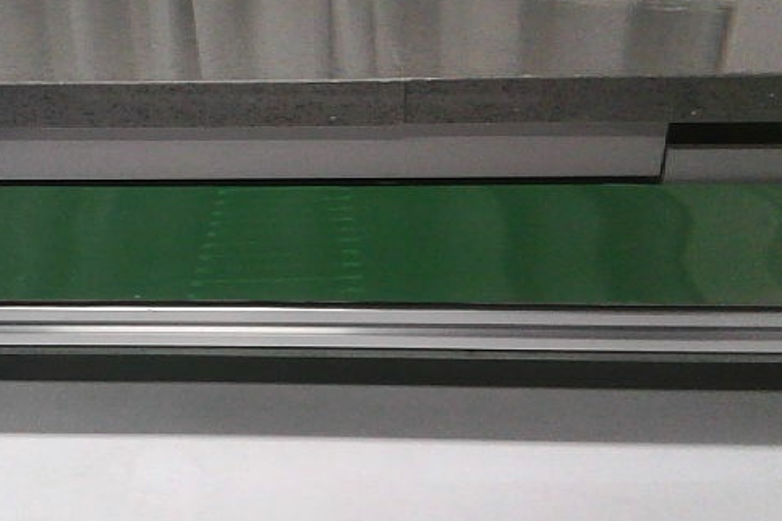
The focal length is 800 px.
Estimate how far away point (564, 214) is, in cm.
43.7
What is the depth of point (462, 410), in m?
0.393
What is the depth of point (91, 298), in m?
0.362
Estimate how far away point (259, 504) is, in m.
0.337
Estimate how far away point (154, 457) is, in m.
0.365
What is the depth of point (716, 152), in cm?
67.0
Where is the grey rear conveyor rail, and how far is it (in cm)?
(734, 152), 66.9 cm
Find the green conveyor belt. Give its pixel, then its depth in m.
(449, 243), 0.405 m
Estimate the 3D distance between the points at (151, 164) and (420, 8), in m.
0.735
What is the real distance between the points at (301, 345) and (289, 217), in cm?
10.1
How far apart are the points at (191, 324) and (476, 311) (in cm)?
12.9
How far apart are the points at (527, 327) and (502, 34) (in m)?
1.005
